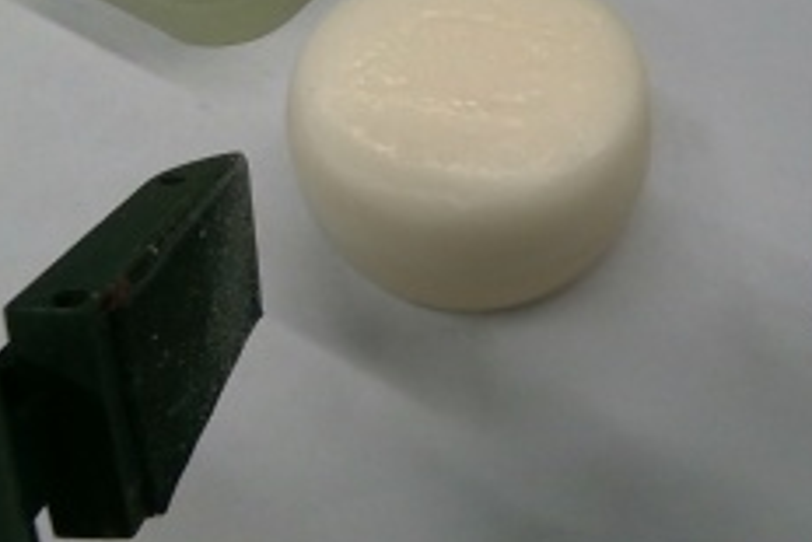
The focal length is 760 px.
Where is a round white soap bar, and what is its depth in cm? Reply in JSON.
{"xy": [470, 103], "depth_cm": 12.7}
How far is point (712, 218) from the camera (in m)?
0.155
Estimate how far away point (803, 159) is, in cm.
16.3
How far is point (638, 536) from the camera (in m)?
0.121
